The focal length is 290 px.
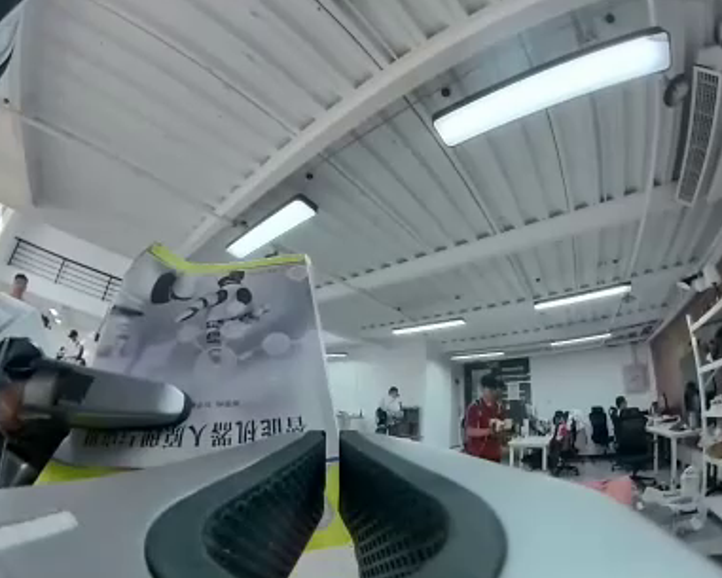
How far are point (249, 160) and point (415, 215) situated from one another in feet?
4.97

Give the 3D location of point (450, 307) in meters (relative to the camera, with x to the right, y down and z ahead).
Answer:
(1.470, 0.309, 4.657)

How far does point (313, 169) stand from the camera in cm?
209.3

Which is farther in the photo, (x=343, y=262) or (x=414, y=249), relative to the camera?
(x=343, y=262)

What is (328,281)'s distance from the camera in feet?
13.24

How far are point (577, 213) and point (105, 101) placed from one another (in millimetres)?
3854

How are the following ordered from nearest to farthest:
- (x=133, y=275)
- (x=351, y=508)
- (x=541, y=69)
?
(x=351, y=508) < (x=133, y=275) < (x=541, y=69)

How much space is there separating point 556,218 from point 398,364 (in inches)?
153.70

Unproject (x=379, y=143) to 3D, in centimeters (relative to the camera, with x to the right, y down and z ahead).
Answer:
(14.3, -100.5, 186.1)

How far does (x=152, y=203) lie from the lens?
2.37 metres

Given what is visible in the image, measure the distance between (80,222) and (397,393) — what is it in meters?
5.65

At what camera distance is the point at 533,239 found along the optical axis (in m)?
2.46

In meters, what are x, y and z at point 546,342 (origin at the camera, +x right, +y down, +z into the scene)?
(3.681, 1.030, 5.173)

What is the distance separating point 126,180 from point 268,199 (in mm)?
1390

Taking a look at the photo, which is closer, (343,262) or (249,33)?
(249,33)

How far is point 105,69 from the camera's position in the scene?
1.13 meters

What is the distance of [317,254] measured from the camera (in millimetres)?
3336

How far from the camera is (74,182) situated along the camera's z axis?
6.403 feet

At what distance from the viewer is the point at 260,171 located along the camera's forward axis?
201.2cm

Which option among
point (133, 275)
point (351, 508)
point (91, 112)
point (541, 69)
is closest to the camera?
point (351, 508)

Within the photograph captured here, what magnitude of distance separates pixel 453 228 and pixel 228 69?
2.28 metres

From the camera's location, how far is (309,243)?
309.0 centimetres
